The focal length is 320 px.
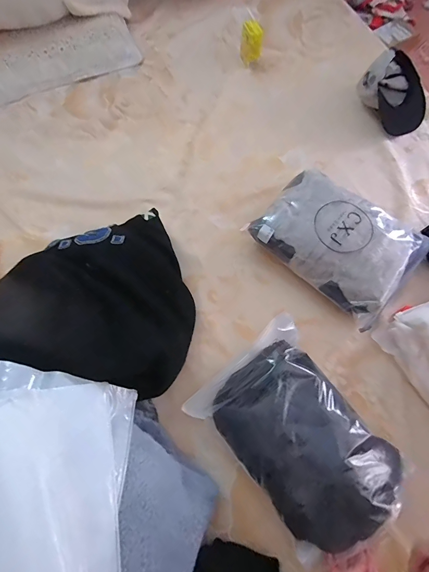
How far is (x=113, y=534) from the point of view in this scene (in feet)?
1.50

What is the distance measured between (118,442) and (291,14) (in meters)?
1.47

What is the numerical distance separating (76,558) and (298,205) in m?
0.75

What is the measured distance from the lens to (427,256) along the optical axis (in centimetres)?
78.3

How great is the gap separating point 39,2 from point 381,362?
1416mm

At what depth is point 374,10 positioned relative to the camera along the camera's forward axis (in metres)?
1.31

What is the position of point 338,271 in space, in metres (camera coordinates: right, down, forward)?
(0.273, -0.033, 0.706)

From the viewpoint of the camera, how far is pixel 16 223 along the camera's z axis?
86.8cm

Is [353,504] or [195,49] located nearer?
[353,504]

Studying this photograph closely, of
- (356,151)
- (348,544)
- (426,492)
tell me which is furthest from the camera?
(356,151)

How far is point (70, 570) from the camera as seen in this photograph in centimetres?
41.5

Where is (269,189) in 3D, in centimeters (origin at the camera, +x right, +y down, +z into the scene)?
(15.8, -27.7, 92.3)

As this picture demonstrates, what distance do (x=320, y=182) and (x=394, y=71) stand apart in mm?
549

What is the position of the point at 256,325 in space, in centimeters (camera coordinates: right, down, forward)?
(10.2, 9.7, 78.3)

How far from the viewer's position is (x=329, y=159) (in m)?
0.94

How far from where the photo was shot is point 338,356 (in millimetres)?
747

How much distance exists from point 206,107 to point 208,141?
0.13 meters

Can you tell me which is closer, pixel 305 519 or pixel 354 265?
pixel 305 519

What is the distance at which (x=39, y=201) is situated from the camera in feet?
2.94

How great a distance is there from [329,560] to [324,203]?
0.70 meters

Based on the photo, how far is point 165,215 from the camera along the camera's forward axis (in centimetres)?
86.9

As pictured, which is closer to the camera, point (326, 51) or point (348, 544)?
point (348, 544)

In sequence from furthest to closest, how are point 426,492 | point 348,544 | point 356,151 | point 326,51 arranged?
point 326,51
point 356,151
point 426,492
point 348,544
